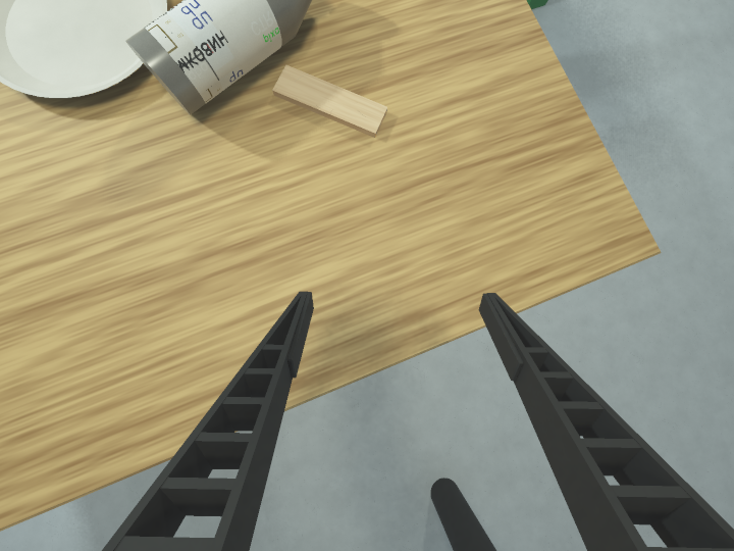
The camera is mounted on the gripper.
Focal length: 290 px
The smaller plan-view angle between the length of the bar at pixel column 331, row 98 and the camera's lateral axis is 23°.
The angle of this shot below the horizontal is 81°.
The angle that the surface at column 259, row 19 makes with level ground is 58°.
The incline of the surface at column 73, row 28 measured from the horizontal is 0°.
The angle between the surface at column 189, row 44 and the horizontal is 34°.
